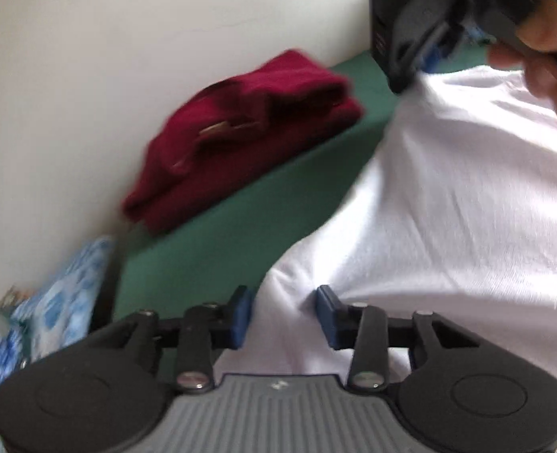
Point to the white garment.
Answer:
(472, 203)

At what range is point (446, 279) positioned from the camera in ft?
0.414

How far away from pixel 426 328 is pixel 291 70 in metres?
0.279

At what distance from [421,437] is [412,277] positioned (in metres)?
0.104

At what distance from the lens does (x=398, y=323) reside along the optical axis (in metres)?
0.092

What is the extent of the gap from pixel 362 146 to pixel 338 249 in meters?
0.121

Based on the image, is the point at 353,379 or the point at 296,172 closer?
the point at 353,379

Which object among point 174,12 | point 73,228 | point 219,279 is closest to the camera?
point 219,279

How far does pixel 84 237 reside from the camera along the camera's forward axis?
522 millimetres

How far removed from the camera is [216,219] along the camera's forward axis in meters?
0.278

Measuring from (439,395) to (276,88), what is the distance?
244 millimetres

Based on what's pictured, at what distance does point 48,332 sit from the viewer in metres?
0.350

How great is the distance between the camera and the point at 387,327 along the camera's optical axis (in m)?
0.090

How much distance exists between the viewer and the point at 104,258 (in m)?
0.433

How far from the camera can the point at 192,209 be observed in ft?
0.957

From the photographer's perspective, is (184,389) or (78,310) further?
(78,310)

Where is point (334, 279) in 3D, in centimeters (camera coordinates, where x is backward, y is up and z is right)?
(-15.4, -2.8, 3.0)

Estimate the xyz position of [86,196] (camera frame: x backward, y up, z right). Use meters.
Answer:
(-0.469, 0.054, -0.357)
